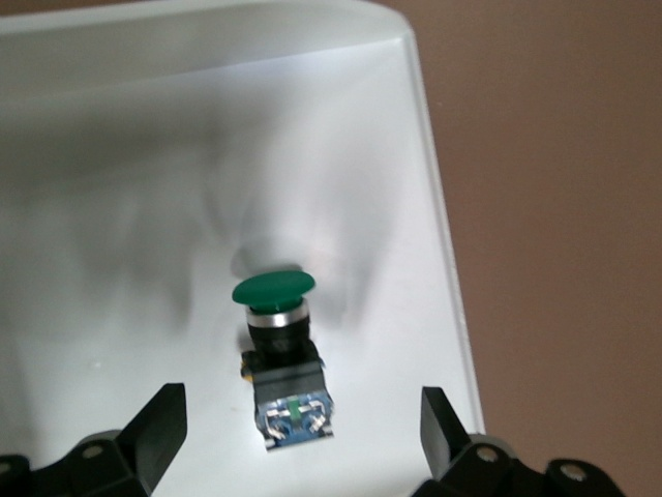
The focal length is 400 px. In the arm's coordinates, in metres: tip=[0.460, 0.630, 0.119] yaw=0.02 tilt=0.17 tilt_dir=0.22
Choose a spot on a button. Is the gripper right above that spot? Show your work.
Button: pixel (280, 356)
Where the gripper would land: (302, 375)
Gap right in the picture ≈ -0.010 m
Gap up in the picture ≈ 0.009 m
Picture right, in the arm's axes = (cos(yaw), sin(yaw)) = (cos(0.02), sin(0.02)) = (1.000, 0.020)
Picture up, in the arm's axes = (-sin(yaw), cos(yaw)) = (-0.020, 1.000)
Move = gap right × picture right + gap up × picture up = -0.010 × (1.000, 0.020) + 0.009 × (-0.020, 1.000) = (-0.010, 0.009) m
New position = tip + move = (0.460, 0.630) + (-0.010, 0.009) = (0.450, 0.639) m
Distance to move = √((-0.010)² + 0.009²) = 0.013 m
Lined up (within 0.02 m)? 0.013 < 0.02, so yes
